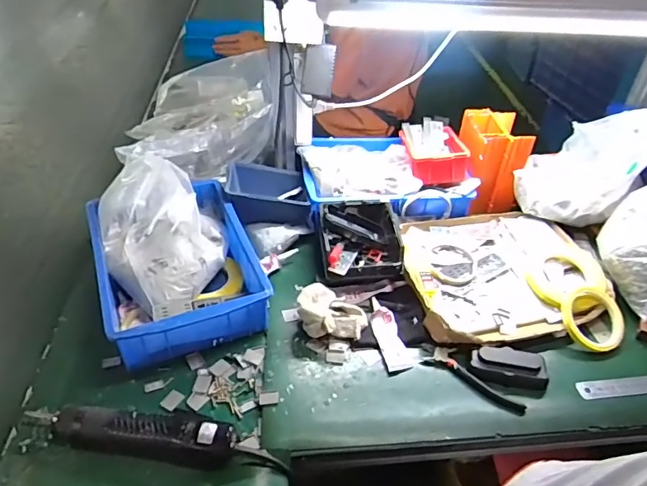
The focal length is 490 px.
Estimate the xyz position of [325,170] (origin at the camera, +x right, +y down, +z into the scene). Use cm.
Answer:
(0.5, -12.3, 83.8)

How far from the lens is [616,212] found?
77.9 cm

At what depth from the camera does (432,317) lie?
0.676 m

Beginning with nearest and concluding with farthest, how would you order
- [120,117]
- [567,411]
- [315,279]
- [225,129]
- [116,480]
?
[116,480]
[567,411]
[315,279]
[225,129]
[120,117]

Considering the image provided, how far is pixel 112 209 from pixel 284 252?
0.260m

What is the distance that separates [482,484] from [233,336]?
71.7 cm

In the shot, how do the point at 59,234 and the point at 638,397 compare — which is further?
the point at 59,234

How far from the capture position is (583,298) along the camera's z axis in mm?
692

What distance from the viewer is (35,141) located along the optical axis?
107.7 cm

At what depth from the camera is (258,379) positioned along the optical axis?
2.118 ft

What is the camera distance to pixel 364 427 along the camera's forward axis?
1.959 ft

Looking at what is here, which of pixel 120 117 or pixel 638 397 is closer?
pixel 638 397

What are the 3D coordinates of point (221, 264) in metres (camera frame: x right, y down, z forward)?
(-0.149, 0.032, 0.742)

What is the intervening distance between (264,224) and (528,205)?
18.31 inches

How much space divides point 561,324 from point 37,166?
99.1 cm

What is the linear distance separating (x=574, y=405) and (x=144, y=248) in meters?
0.613

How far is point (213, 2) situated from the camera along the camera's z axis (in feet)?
6.343

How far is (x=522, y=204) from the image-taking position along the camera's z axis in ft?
2.819

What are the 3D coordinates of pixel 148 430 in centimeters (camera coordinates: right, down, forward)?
(-19.2, 20.7, 56.3)

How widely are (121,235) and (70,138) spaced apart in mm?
469

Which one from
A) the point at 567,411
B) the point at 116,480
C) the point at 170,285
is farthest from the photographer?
the point at 170,285

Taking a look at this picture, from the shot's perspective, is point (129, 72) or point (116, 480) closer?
point (116, 480)

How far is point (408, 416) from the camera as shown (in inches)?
23.90
